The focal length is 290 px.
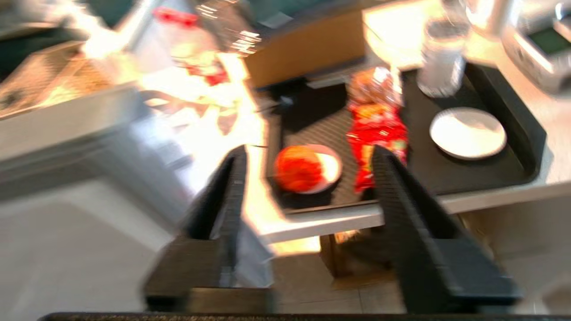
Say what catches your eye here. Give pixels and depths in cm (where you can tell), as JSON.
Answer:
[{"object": "red snack packet", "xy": [377, 123], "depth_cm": 51.8}, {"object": "white dish", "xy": [468, 133]}, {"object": "black tray", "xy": [491, 174]}, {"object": "clear bottle", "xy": [441, 57]}]

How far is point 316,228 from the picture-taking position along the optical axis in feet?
1.635

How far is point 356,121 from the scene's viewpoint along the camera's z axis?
544 millimetres

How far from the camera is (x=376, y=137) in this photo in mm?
507

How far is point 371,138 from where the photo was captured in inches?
20.06

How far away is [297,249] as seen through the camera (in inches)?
53.62

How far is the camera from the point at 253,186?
1.894 ft

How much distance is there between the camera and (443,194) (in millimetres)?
461
